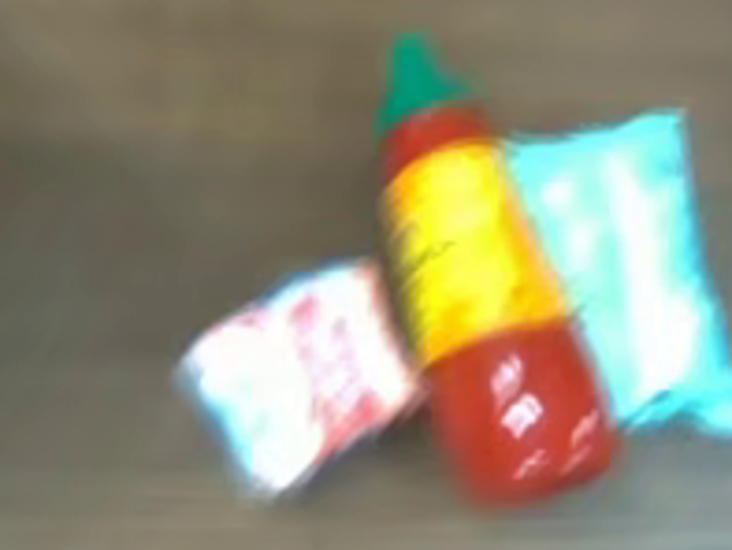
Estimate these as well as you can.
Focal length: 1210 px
**Question:** Where along the depth axis is the spot at 648,540, counting from the camera?
A. 0.455 meters B. 0.265 meters
**Answer:** A.

**Question:** Estimate depth: the spot at 637,444.
A. 0.679 meters B. 0.466 meters
**Answer:** B.

**Question:** Depth reading at the spot at 105,265?
A. 0.703 meters B. 0.423 meters C. 0.153 meters D. 0.254 meters
**Answer:** B.

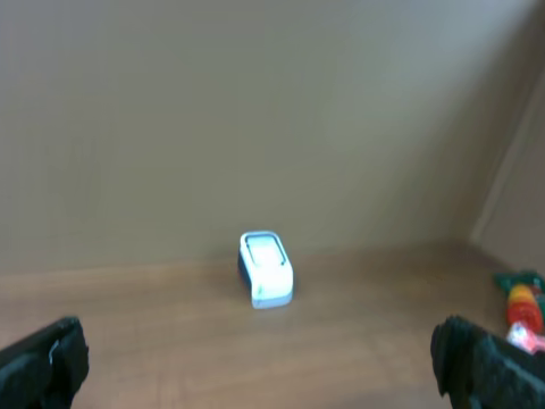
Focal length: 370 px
**Question:** Where along the depth axis is the spot at 74,266, counting from the camera?
A. 0.380 meters B. 0.707 meters
**Answer:** B.

**Question:** Estimate depth: the spot at 250,77.
A. 0.658 meters B. 0.359 meters
**Answer:** A.

**Question:** Depth reading at the spot at 418,366?
A. 0.626 meters B. 0.290 meters
**Answer:** A.

